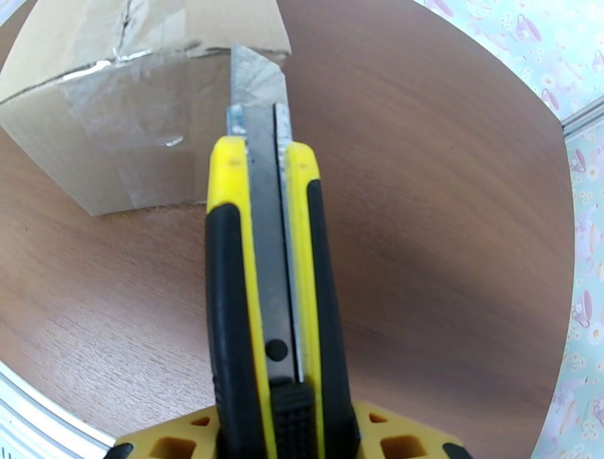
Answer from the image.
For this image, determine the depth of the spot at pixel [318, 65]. 29.3 centimeters
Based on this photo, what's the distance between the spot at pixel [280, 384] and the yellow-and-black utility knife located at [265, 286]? 2.3 centimeters
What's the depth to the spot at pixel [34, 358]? 18.9 centimeters
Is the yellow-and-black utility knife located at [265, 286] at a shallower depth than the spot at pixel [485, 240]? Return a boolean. true
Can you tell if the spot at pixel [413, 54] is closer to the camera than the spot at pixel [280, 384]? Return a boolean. false
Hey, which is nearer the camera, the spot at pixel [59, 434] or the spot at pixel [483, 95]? the spot at pixel [59, 434]
